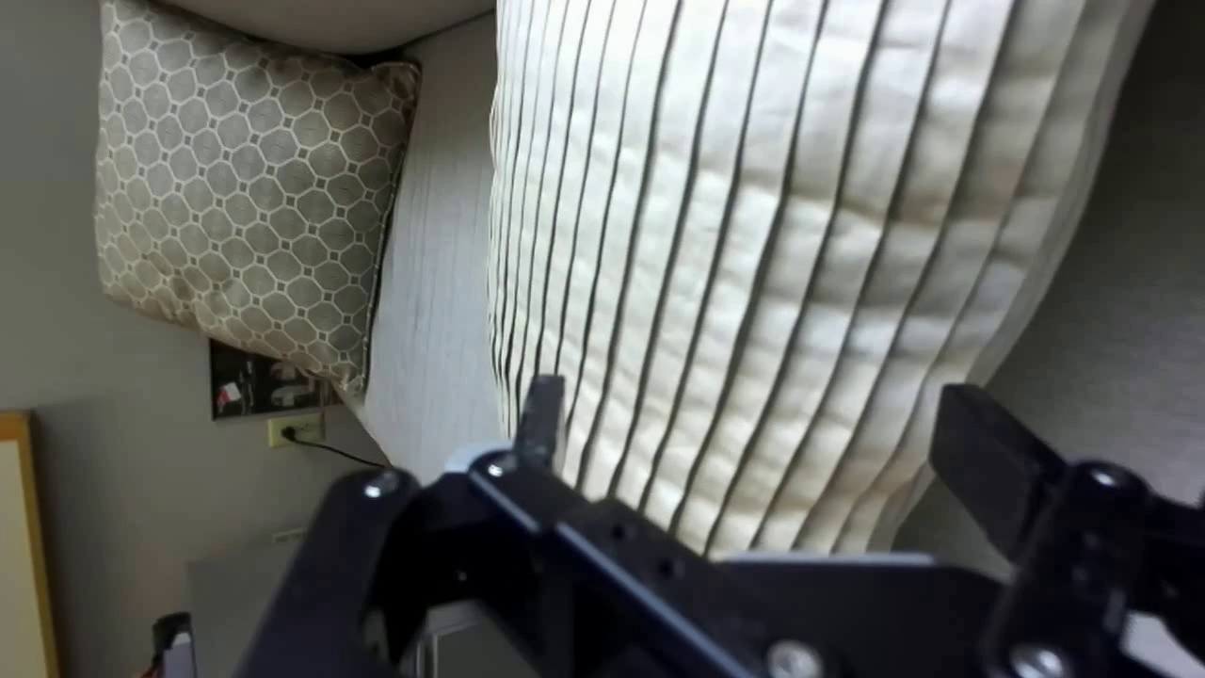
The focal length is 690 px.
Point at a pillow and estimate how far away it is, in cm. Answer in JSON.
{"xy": [252, 139], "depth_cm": 81.5}
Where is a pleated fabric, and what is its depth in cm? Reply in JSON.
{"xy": [793, 177], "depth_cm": 19.0}
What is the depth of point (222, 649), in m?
1.300
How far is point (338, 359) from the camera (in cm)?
102.5
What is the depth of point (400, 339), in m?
0.947
